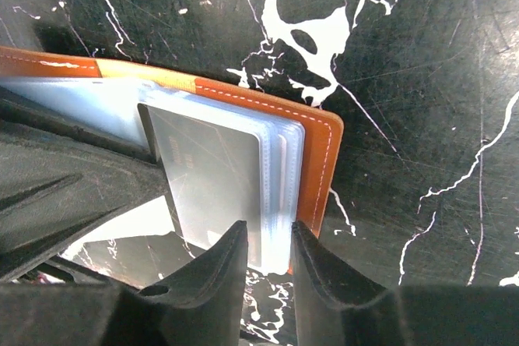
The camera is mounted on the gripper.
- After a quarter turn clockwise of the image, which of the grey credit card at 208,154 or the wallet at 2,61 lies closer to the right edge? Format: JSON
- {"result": "the wallet"}
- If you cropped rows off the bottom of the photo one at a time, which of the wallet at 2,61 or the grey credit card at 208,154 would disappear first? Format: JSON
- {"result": "the grey credit card"}
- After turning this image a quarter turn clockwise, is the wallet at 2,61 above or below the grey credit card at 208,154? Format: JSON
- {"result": "above"}
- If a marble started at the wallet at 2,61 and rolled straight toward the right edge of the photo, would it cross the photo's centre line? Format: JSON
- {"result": "yes"}
